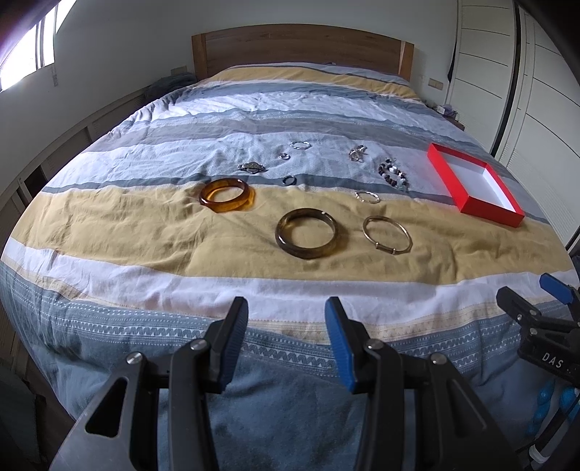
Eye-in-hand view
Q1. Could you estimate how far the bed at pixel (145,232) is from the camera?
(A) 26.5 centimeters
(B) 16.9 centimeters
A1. A

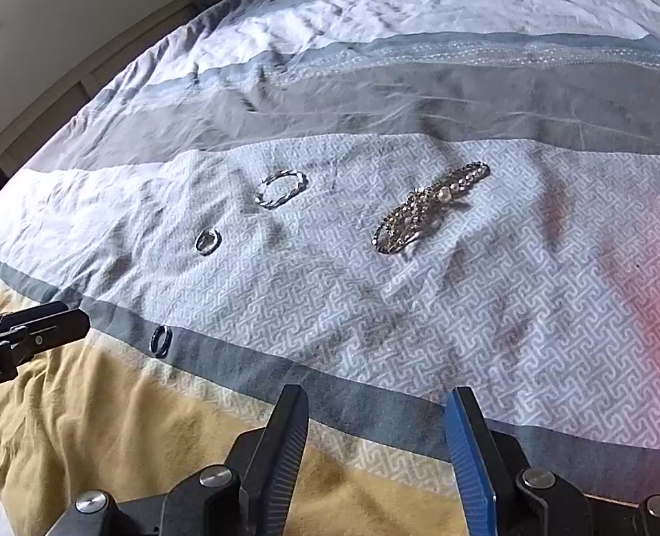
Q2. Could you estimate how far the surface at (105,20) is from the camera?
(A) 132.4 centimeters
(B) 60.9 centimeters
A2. A

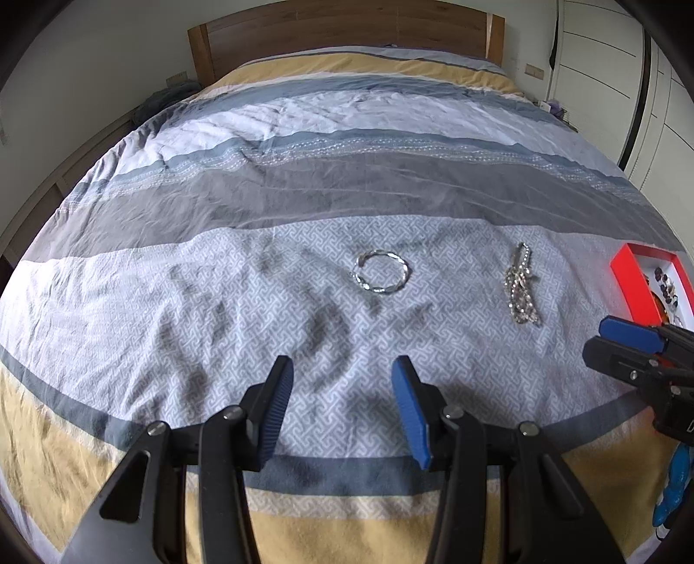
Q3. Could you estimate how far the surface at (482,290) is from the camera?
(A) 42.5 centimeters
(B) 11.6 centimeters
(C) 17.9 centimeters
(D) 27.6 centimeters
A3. C

